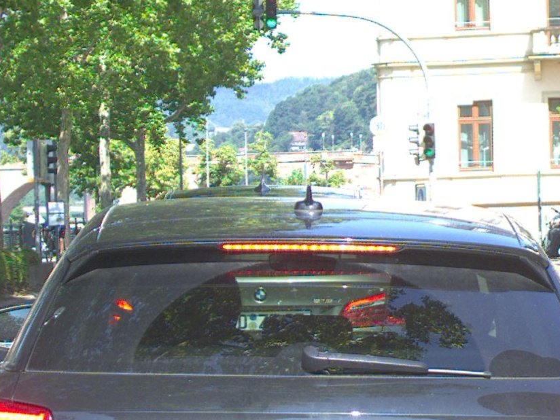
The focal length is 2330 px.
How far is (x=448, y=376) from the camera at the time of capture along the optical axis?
549cm

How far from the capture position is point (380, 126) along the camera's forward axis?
69.1 metres

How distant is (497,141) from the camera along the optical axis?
226 feet

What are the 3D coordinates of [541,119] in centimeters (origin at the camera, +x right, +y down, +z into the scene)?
(773, -265, 6858)

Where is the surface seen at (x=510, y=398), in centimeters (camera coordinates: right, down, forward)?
(50, 41, 505)

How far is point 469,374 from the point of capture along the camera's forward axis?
5.30m

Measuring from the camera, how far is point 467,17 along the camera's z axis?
69.0 meters

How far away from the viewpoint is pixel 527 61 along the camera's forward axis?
68.6 metres

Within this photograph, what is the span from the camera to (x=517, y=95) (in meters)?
68.6

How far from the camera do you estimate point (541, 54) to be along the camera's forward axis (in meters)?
68.5

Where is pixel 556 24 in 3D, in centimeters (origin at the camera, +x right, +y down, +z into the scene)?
(814, -542, 6850)

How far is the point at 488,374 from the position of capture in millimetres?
5209
